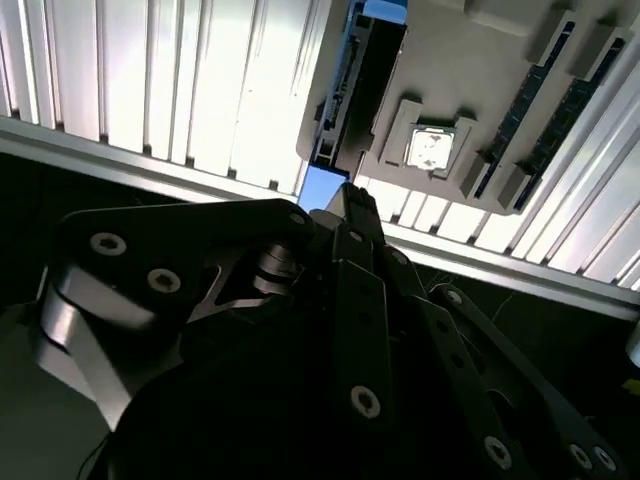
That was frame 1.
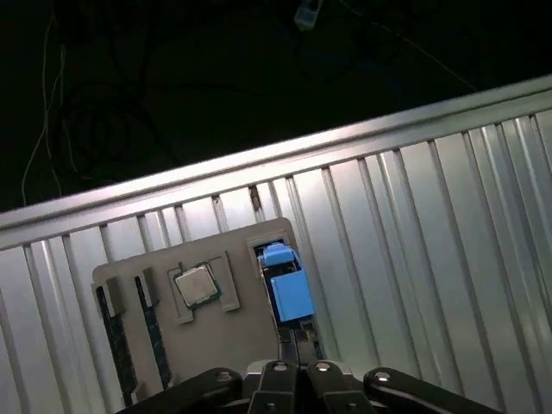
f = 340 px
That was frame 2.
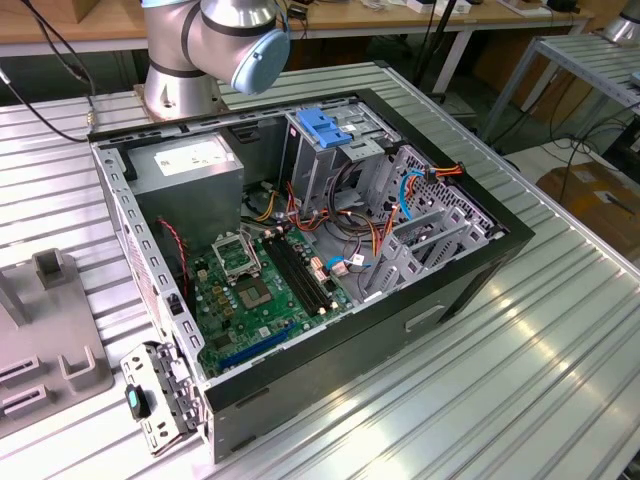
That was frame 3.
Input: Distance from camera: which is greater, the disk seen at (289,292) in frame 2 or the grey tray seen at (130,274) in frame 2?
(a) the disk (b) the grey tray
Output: b
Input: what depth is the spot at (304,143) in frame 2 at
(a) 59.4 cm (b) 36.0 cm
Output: b
